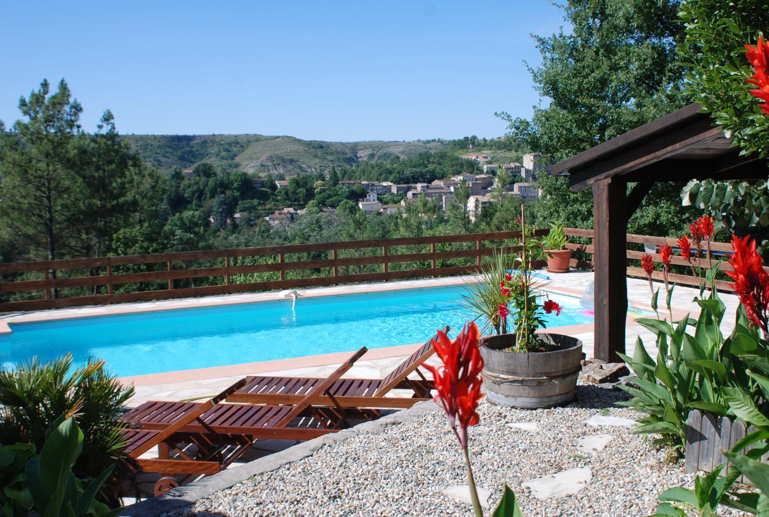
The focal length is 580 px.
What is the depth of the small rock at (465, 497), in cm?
268.8
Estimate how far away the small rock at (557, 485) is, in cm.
275.6
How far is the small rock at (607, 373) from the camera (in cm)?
460.2
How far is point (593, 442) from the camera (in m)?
3.24
